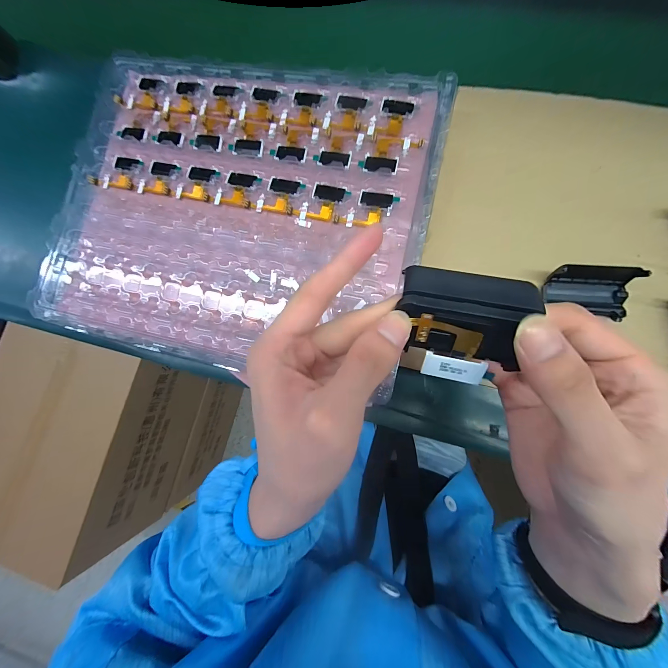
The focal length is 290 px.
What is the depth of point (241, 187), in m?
0.288
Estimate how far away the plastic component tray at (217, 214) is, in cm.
29.0
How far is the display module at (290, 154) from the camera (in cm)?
28.8
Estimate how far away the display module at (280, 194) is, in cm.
28.5
